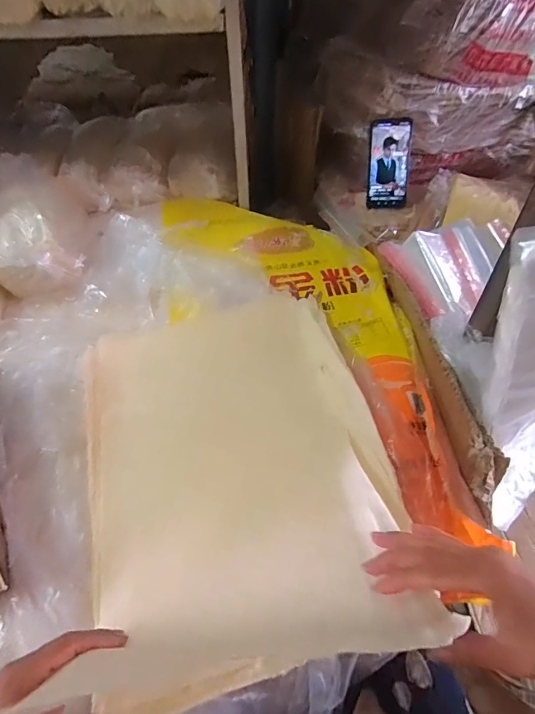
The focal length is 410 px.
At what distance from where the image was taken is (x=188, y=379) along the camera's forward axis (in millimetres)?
622

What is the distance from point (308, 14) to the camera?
108.8 centimetres

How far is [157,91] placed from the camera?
56.18 inches

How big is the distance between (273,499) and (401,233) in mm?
536

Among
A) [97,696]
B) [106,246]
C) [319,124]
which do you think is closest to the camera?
[97,696]

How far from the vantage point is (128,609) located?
0.436 m

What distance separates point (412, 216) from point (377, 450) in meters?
0.502

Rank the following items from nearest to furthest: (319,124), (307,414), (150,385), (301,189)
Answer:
(307,414) → (150,385) → (319,124) → (301,189)

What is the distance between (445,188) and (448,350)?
420mm

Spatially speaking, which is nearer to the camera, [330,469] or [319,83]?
[330,469]

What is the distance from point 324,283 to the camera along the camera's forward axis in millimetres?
765

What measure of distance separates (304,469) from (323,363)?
0.534 feet

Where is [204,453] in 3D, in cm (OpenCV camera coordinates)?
(-8.4, 12.9, 54.7)

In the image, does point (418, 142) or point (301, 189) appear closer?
point (418, 142)

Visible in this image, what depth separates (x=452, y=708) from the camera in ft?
1.392

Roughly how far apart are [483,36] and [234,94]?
434 mm

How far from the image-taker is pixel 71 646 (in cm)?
34.4

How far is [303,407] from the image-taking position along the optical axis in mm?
562

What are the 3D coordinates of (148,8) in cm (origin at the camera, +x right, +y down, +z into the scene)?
(-19.5, -57.1, 67.5)

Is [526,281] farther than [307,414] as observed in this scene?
No

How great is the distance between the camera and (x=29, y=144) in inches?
40.06

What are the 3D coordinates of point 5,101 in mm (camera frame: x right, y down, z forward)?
(-696, -680, 1095)

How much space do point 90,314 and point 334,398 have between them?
1.404 feet
